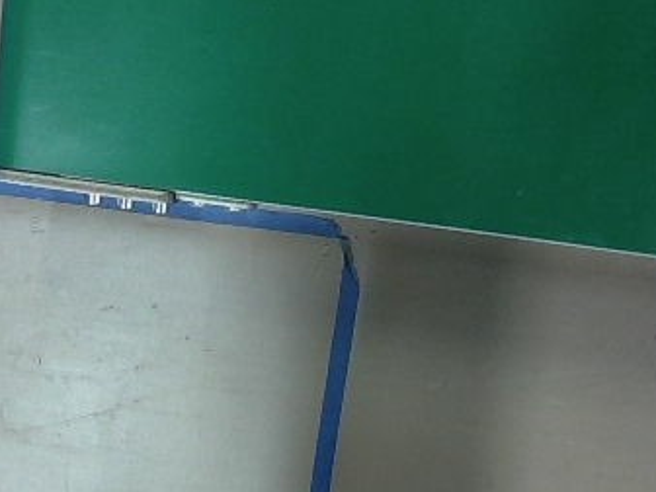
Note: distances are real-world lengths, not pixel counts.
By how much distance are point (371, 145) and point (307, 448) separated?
169 mm

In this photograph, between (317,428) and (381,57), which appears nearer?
(381,57)

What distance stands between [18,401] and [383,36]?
0.837 ft

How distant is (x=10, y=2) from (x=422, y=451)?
0.288 metres

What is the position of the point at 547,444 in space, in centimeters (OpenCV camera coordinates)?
(11.4, 10.3, 46.7)

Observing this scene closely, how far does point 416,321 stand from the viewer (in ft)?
1.501

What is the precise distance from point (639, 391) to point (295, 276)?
0.186 metres

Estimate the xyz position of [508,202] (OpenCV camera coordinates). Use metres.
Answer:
(0.075, -0.018, 0.384)

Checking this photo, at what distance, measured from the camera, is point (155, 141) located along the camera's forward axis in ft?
1.227

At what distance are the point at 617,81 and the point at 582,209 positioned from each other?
55mm

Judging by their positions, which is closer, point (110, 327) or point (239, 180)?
point (239, 180)

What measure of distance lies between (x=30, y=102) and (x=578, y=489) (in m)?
0.329

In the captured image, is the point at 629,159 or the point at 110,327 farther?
the point at 110,327

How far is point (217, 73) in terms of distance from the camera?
14.74 inches

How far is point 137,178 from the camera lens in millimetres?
374

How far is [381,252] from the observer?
17.86 inches

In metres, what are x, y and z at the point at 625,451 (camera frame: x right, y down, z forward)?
(0.154, 0.107, 0.470)

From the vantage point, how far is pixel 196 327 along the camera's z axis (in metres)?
0.452

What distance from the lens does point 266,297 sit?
453 millimetres

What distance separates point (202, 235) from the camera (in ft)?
1.471

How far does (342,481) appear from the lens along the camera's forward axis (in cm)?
46.3
